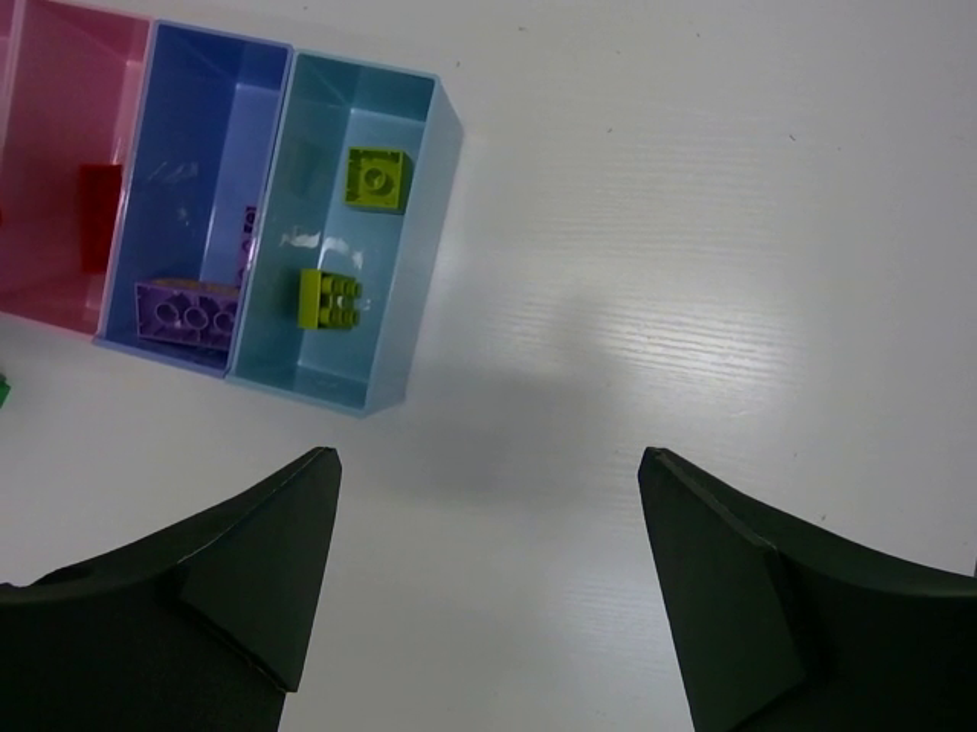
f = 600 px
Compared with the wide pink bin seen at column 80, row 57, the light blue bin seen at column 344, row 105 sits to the right in the photo.
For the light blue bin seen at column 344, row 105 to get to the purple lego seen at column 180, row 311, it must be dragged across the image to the left.
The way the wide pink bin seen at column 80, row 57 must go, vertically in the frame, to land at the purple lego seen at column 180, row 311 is down.
